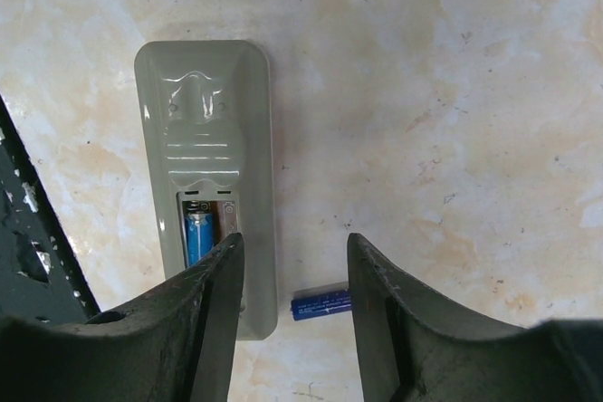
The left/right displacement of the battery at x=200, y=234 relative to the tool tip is 3.9 centimetres to the left.
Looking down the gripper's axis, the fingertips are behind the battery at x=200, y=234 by 0.7 centimetres.
